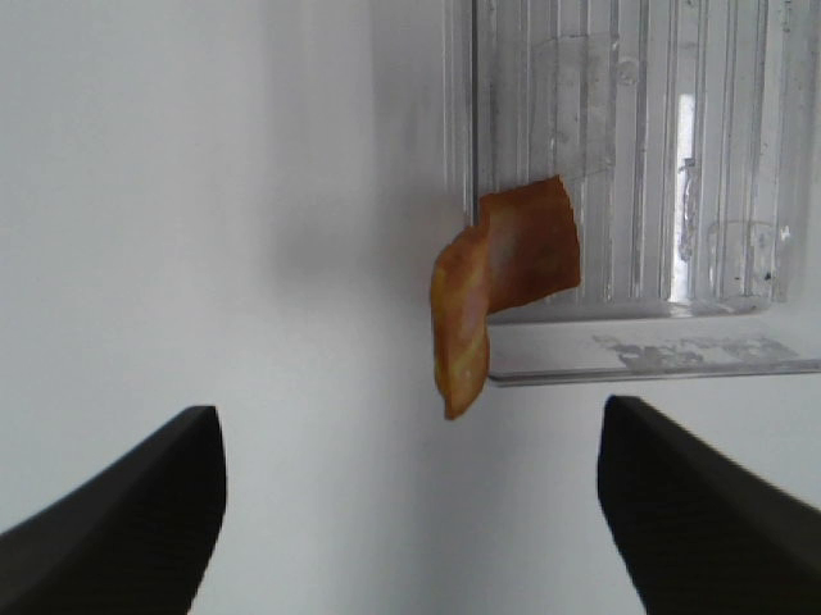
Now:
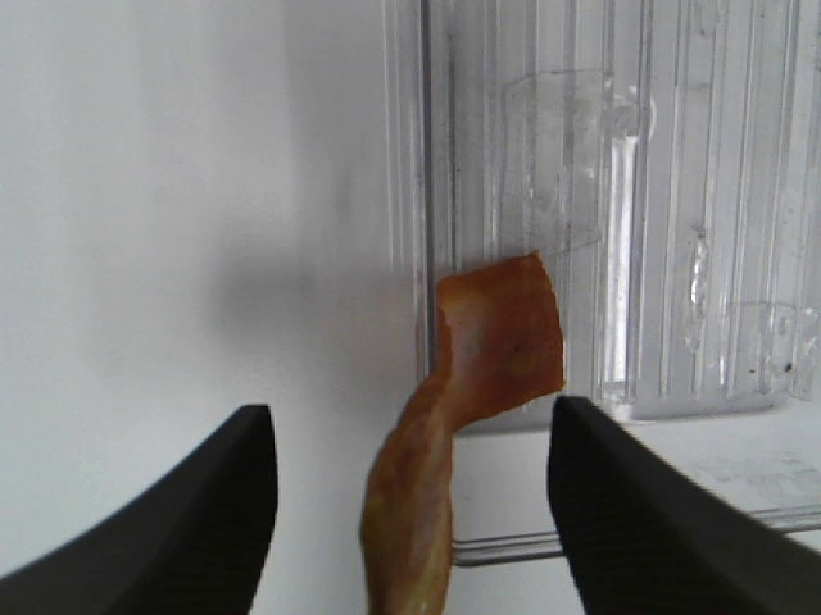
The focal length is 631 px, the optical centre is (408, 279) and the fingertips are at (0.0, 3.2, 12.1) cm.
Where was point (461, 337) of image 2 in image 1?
[499, 242]
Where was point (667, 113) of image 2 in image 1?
[662, 67]
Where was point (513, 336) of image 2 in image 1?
[540, 242]
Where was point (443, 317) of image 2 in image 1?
[485, 226]
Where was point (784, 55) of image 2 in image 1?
[757, 20]
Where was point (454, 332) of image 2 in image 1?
[494, 238]
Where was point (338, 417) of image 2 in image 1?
[403, 306]
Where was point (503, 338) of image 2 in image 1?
[531, 244]
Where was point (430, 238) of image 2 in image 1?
[475, 166]
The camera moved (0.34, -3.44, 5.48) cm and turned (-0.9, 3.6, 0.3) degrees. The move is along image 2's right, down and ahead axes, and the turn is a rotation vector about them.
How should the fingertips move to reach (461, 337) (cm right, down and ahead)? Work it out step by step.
Same point in image 1: (499, 242)
Lens distortion: small
Without the rotation = (499, 242) rotated by (0.9, -3.6, -0.3) degrees = (459, 232)
Parallax in y = 232 - 337 = -105 px
Pixels from centre = 232 - 279 = -47 px
Depth = (focal length * move down - pixels from centre * move ahead) / parallax = (631 * (-3.44) - (-47) * 5.48) / (-105) = (-2170.64 - (-257.56)) / (-105) = -1913.08 / (-105) = 18.2 cm
Right of the camera = (x - centre x) * depth / focal length = (461 - 408) * 18.2 / 631 = 1.5 cm
Down from the camera = (y - centre y) * depth / focal length = (337 - 279) * 18.2 / 631 = 1.7 cm
From the fingertips = (right, down, depth) - fingertips = (1.5, 1.7, 18.2) - (0.0, 3.2, 12.1) = (1.5, -1.5, 6.1) cm
Would the fingertips close on that exact spot? no
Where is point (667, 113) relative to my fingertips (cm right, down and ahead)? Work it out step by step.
Same point in image 1: (662, 67)
Lens distortion: small
Without the rotation = (662, 67) rotated by (0.9, -3.6, -0.3) degrees = (617, 60)
Parallax in y = 60 - 113 = -53 px
Pixels from centre = 60 - 279 = -219 px
Depth = (focal length * move down - pixels from centre * move ahead) / parallax = (631 * (-3.44) - (-219) * 5.48) / (-53) = (-2170.64 - (-1200.12)) / (-53) = -970.52 / (-53) = 18.3 cm
Right of the camera = (x - centre x) * depth / focal length = (667 - 408) * 18.3 / 631 = 7.5 cm
Down from the camera = (y - centre y) * depth / focal length = (113 - 279) * 18.3 / 631 = -4.8 cm
From the fingertips = (right, down, depth) - fingertips = (7.5, -4.8, 18.3) - (0.0, 3.2, 12.1) = (7.5, -8.0, 6.2) cm
Would the fingertips close on that exact spot? no
